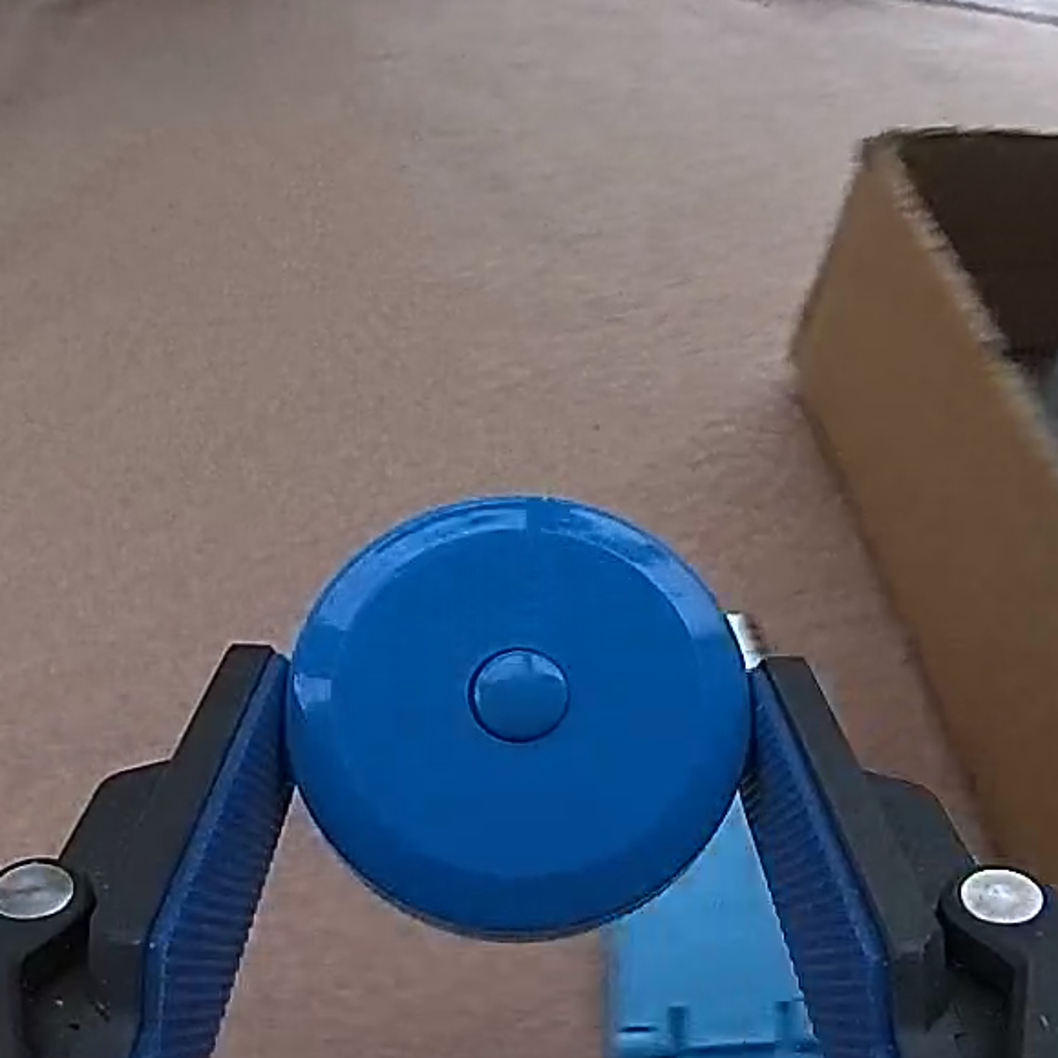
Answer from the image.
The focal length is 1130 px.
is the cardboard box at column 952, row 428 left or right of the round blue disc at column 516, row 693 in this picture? right
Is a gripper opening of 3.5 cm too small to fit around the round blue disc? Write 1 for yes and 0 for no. 1
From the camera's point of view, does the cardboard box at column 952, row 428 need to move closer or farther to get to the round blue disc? closer
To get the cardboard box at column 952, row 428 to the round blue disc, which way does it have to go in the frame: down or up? down
